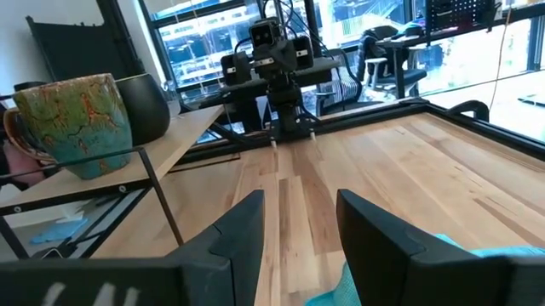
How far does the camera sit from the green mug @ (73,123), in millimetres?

301 millimetres

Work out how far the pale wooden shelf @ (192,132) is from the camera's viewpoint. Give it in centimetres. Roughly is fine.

47 centimetres

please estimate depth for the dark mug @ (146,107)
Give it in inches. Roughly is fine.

17 inches

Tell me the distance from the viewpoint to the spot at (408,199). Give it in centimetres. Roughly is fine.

40 centimetres

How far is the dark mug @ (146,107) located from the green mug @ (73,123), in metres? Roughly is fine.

0.14 metres

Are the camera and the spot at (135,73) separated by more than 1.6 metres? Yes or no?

no

